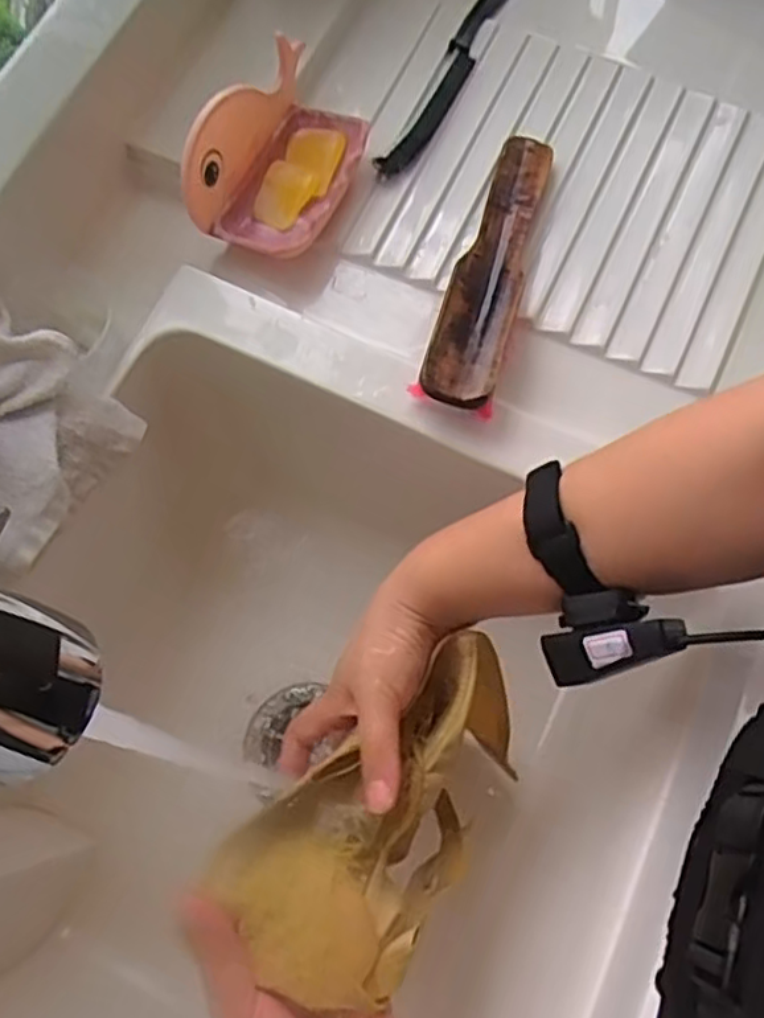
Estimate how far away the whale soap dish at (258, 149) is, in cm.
55.7
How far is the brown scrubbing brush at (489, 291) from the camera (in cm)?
53.7
